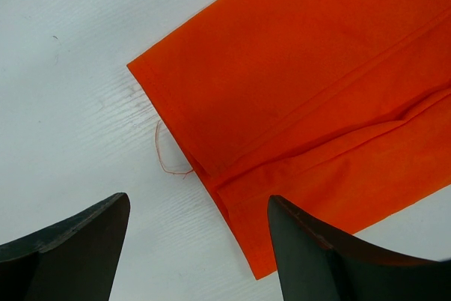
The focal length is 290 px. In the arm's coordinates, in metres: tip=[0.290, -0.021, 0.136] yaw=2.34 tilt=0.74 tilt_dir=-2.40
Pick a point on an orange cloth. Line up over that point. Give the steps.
Orange cloth: at (302, 91)
Spot straight below the gripper: (199, 166)
Gap right in the image ≈ 0.089 m
Gap up in the image ≈ 0.067 m
Image right, in the arm's axes = (cos(yaw), sin(yaw)) = (cos(2.34), sin(2.34)) = (-0.696, 0.718)
Image up, in the arm's axes = (-sin(yaw), cos(yaw)) = (-0.718, -0.696)
Move = gap right × image right + gap up × image up = 0.089 × (-0.696, 0.718) + 0.067 × (-0.718, -0.696) = (-0.110, 0.017) m
New position = tip + move = (0.290, -0.021) + (-0.110, 0.017) = (0.180, -0.004) m
Length of the move = √((-0.110)² + 0.017²) = 0.111 m
Lined up to begin with (within 0.02 m)? 0.111 ≥ 0.02, so no
